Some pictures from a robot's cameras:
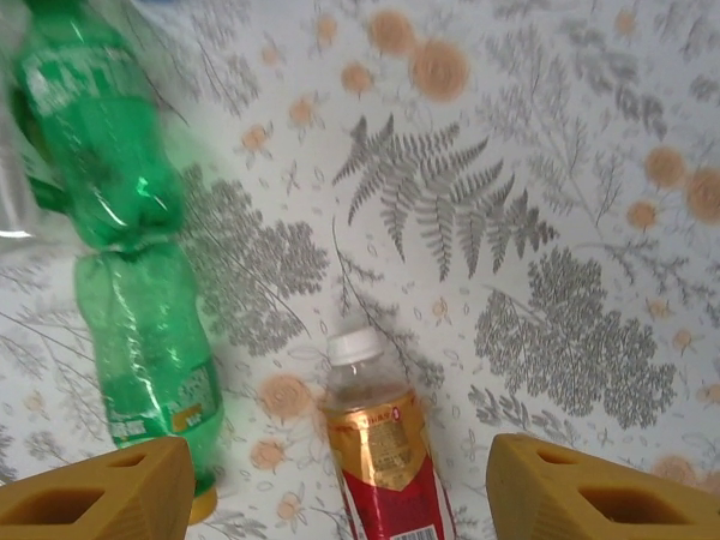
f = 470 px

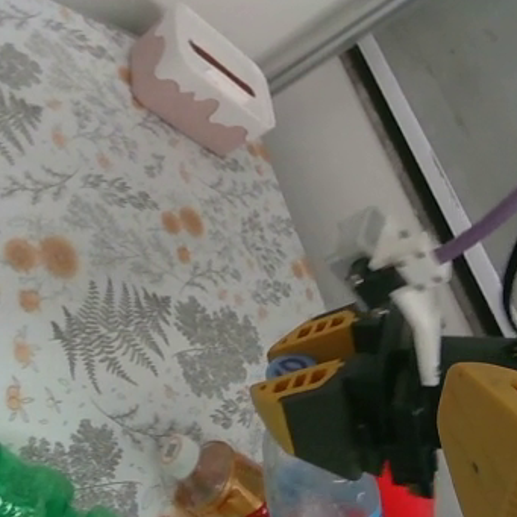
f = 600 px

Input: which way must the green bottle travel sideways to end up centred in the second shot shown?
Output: Right.
